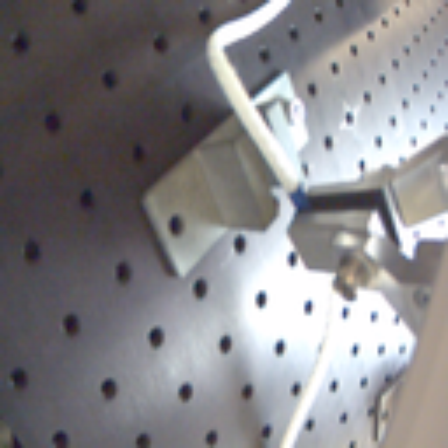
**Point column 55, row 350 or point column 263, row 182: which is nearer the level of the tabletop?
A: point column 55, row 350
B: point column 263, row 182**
A

